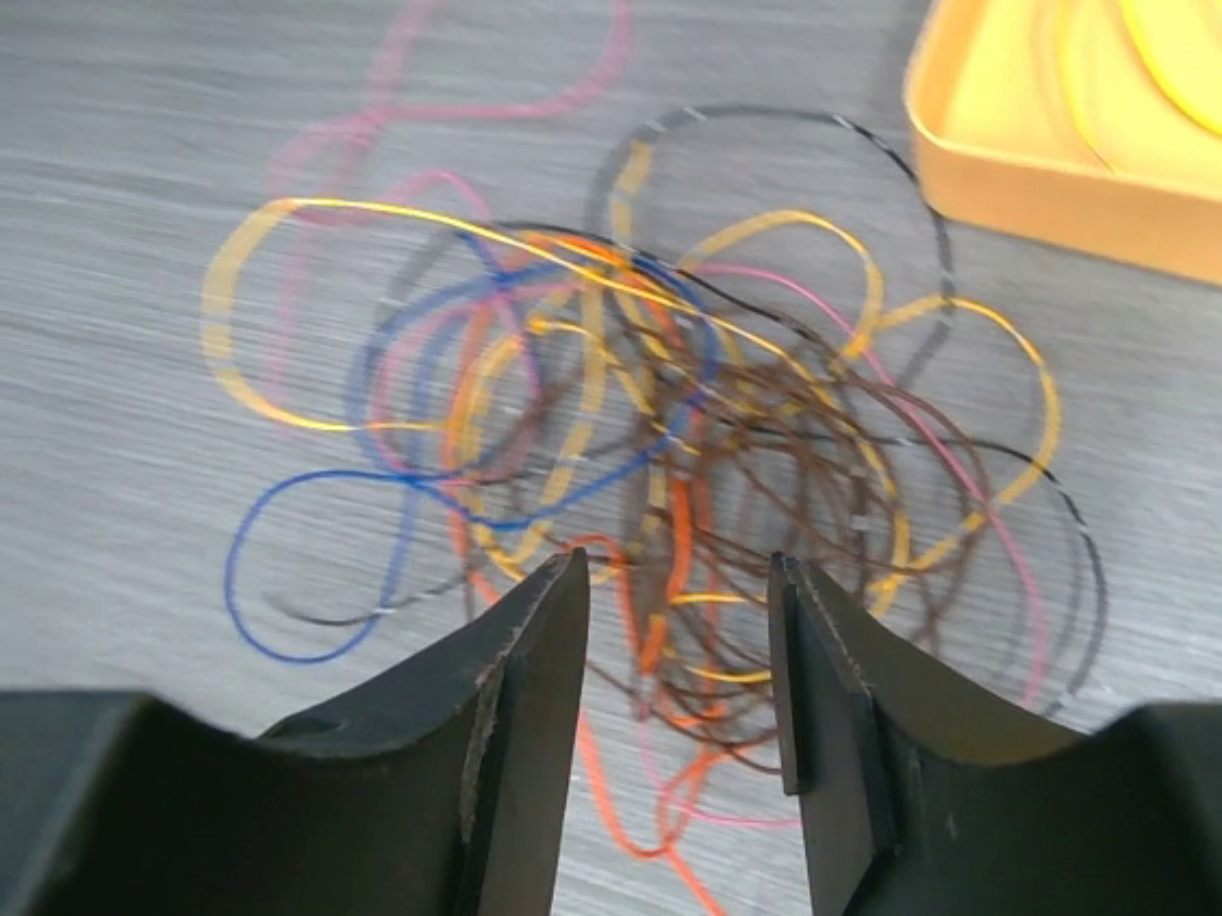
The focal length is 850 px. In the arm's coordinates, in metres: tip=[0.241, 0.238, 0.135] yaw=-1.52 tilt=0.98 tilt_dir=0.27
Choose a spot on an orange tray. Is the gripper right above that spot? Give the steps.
Orange tray: pixel (1201, 207)
Where the gripper would land: (802, 565)
Offset right in the image ≈ 0.100 m
Offset up in the image ≈ 0.082 m
Image right, in the arm's axes = (cos(yaw), sin(yaw)) = (cos(-1.52), sin(-1.52)) = (0.051, -0.999)
Image up, in the arm's axes = (-sin(yaw), cos(yaw)) = (0.999, 0.051)
Move = offset right · image right + offset up · image up = 0.100 · (0.051, -0.999) + 0.082 · (0.999, 0.051) = (0.087, -0.096) m
New position = tip + move = (0.241, 0.238) + (0.087, -0.096) = (0.328, 0.142) m
Length of the move = √(0.087² + (-0.096)²) = 0.130 m
Lined up (within 0.02 m)? 0.130 ≥ 0.02, so no
